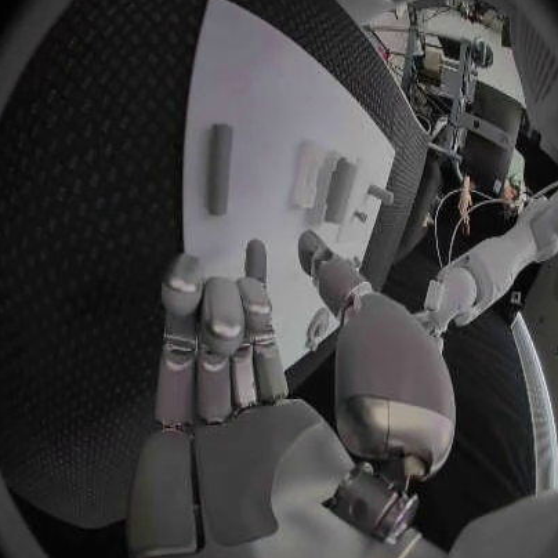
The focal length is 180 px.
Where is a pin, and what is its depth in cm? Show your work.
Pixel: (221, 167)
Opposite edges: (215, 215), (221, 124)
Size in pixels = √((221 - 215)² + (215 - 124)²) = 91 px
True size ≈ 5.0 cm
Distance from the camera = focal length × true size / size in pixels = 180 × 5.0 / 91 = 9.9 cm
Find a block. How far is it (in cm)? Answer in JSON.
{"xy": [339, 189], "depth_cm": 18.5}
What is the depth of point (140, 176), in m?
0.084
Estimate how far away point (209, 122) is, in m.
0.096
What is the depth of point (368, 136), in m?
0.217
